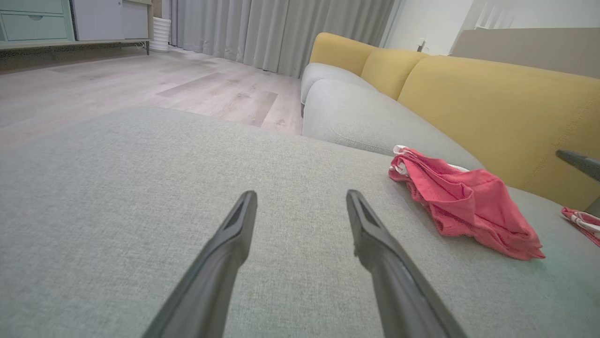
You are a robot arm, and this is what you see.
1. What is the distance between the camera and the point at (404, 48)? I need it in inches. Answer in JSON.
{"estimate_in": 95.8}
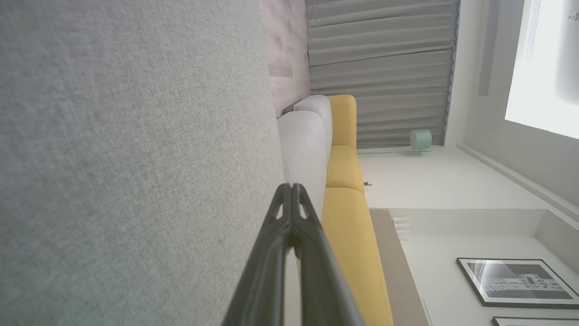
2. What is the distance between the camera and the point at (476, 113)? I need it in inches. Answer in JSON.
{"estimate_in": 114.2}
